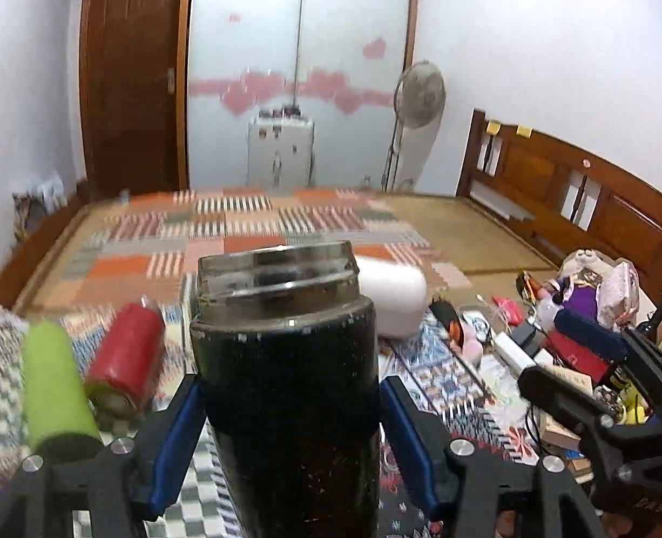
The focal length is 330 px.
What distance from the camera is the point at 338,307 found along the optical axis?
9.6 centimetres

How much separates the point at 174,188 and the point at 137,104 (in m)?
0.82

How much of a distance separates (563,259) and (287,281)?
1.47 meters

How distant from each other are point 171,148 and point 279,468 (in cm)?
283.4

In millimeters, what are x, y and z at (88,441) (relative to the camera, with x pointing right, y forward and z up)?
(-173, 168, -123)

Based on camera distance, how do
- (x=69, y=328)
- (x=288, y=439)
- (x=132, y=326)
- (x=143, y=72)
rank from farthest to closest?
1. (x=143, y=72)
2. (x=69, y=328)
3. (x=132, y=326)
4. (x=288, y=439)

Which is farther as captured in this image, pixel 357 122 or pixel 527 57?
pixel 357 122

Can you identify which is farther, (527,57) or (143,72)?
(143,72)

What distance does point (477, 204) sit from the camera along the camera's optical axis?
1.67 metres

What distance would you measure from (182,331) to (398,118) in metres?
1.76

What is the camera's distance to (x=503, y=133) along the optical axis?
139.8 cm

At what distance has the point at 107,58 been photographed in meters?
1.79

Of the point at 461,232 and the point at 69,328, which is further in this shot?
the point at 461,232

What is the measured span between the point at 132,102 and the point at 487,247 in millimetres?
2657

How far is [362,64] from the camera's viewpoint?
78.03 inches

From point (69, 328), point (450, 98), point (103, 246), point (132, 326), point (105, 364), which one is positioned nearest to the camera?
point (105, 364)

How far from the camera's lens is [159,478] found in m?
0.06

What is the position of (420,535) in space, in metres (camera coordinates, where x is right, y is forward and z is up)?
(0.075, 0.182, -0.194)

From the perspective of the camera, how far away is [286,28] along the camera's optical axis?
171.7cm

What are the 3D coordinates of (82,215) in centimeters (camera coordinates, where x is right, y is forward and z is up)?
(-97.3, 103.6, 23.7)

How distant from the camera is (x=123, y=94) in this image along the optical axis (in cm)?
200.9

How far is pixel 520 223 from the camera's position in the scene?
1.39m

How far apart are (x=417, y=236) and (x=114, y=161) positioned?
2494mm
